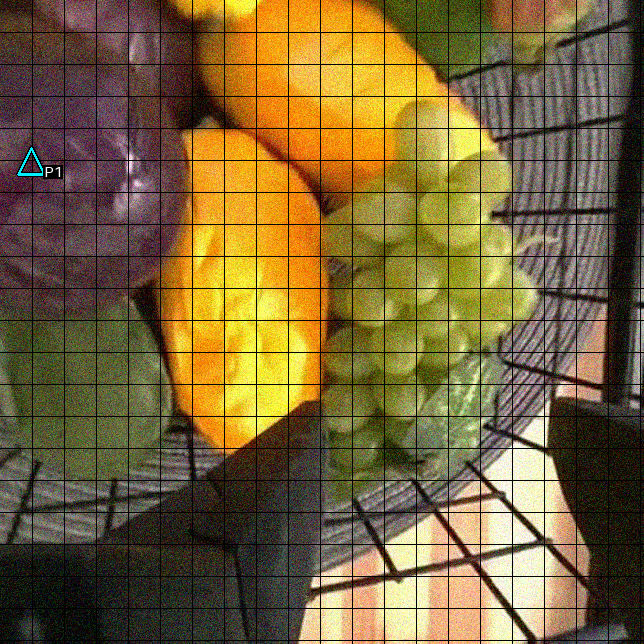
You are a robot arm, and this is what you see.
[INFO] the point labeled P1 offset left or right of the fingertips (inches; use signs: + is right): -3
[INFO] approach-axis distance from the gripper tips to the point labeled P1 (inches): 1
